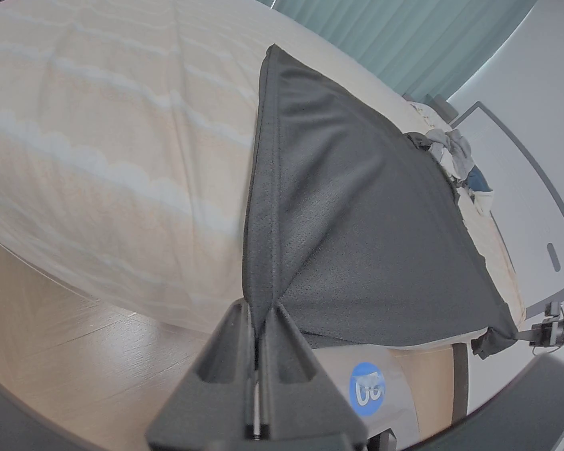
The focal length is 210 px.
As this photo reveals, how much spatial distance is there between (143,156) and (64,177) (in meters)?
0.053

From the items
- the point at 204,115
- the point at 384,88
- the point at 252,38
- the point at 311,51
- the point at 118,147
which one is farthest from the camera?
the point at 384,88

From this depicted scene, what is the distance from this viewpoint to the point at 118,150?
9.8 cm

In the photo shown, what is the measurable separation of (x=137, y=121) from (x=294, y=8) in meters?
1.716

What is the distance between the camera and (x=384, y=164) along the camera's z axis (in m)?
0.270

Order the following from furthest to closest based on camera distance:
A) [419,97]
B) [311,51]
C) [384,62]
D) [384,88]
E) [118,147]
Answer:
[419,97], [384,62], [384,88], [311,51], [118,147]

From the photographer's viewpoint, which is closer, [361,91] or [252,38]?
[252,38]

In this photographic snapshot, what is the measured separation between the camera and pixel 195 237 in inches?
4.60

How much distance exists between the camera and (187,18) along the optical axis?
8.65 inches

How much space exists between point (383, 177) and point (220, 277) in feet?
0.745

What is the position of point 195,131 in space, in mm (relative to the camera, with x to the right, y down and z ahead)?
(-62, -68, 133)

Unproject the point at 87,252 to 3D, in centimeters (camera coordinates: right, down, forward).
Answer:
(-14.3, 2.6, 11.6)

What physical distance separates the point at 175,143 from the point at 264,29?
510mm

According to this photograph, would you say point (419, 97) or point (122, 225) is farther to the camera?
point (419, 97)

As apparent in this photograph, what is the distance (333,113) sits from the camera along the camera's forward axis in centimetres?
25.9

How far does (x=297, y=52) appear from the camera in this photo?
39.3cm

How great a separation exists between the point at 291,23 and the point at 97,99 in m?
1.032

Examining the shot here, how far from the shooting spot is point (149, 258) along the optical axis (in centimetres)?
11.8

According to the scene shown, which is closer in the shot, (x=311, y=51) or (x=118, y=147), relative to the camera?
(x=118, y=147)

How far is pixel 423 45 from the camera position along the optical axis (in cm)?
112.1

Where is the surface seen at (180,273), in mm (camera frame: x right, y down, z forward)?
(-67, 34, 129)

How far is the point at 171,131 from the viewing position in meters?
0.121
